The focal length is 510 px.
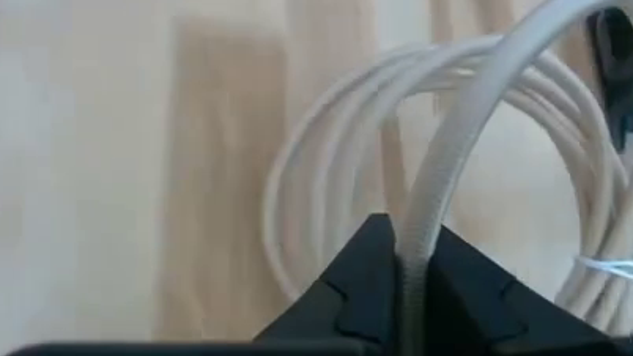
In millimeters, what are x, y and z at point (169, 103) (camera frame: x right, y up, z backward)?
(-55, 29, -197)

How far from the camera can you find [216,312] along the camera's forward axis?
7.34 inches

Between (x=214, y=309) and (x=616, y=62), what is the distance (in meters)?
0.238

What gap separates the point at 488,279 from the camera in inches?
2.90

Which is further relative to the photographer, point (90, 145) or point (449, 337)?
point (90, 145)

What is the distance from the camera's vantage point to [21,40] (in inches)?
7.31

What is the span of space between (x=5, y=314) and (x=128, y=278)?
1.42 inches

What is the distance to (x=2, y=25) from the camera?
0.185 m

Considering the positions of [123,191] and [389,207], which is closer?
[123,191]

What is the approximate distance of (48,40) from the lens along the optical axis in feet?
0.619

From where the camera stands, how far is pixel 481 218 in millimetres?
231

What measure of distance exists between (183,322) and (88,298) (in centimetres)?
3.1

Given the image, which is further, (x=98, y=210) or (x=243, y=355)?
(x=98, y=210)

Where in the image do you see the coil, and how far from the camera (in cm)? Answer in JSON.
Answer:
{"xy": [414, 260], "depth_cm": 8.8}

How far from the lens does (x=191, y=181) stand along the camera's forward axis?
7.62 inches

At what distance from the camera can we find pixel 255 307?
0.191 metres

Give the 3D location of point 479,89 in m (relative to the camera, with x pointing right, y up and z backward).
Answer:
(0.029, 0.016, -0.087)
